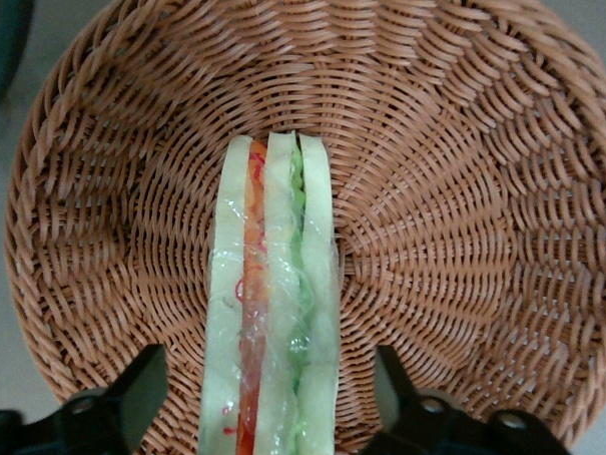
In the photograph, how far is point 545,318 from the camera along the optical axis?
0.20m

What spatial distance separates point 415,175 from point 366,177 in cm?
2.5

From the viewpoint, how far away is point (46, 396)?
260 mm

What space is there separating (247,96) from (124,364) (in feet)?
0.54

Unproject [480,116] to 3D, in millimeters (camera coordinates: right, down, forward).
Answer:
(87, -54, 190)

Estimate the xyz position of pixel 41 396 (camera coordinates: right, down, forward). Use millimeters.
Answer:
(-177, 114, 260)

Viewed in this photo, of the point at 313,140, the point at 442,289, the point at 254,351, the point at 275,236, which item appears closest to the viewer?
the point at 254,351

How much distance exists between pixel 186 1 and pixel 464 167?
0.15 meters

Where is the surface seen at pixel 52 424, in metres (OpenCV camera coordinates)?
(-0.066, 0.052, 0.102)

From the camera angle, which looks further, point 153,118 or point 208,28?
point 153,118

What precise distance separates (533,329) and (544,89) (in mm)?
120

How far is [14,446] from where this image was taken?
3.80 inches

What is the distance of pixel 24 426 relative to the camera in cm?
10.5

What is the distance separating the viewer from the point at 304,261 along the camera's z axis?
6.03 inches

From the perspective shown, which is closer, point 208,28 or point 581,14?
point 208,28

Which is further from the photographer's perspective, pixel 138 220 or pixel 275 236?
pixel 138 220

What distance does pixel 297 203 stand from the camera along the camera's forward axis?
0.547 ft

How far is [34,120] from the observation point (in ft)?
0.55

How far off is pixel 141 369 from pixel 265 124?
5.05 inches

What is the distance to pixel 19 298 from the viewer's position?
189 millimetres

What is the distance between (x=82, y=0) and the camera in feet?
0.68

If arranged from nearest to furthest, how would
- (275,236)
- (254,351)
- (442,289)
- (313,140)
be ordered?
(254,351)
(275,236)
(313,140)
(442,289)

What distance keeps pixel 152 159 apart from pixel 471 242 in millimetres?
176
